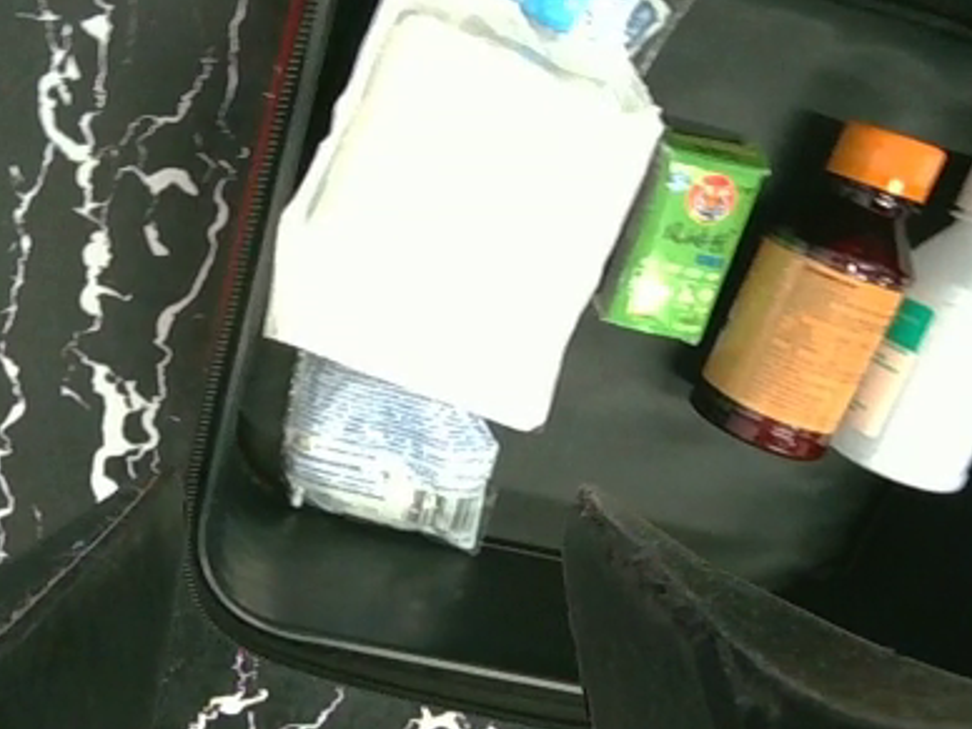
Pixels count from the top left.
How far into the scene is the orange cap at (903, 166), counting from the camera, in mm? Close to 278 mm.
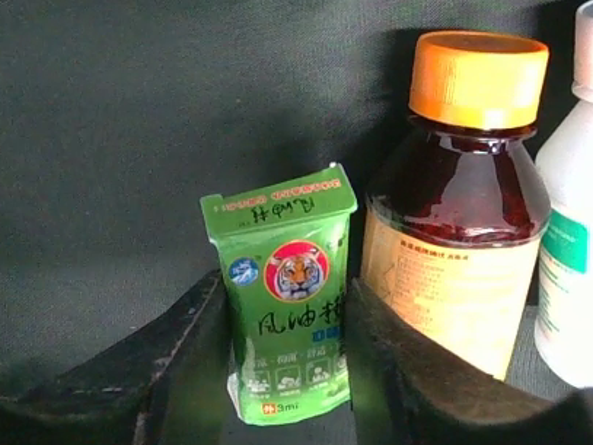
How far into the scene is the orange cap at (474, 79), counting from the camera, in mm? Close to 119 mm.
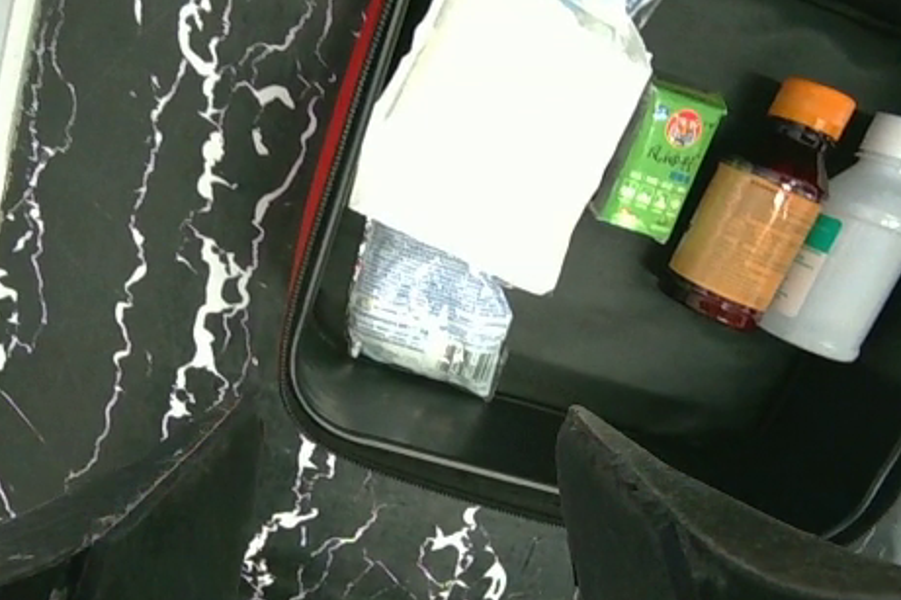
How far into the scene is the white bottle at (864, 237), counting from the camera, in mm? Close to 307 mm.
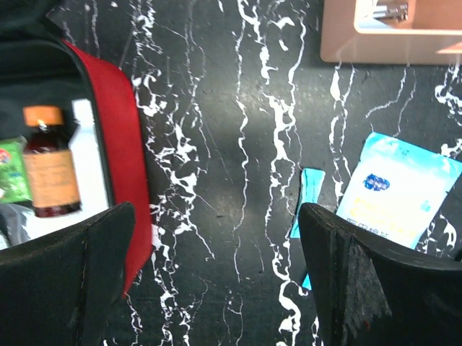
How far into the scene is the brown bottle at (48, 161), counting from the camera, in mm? Close to 258 mm.
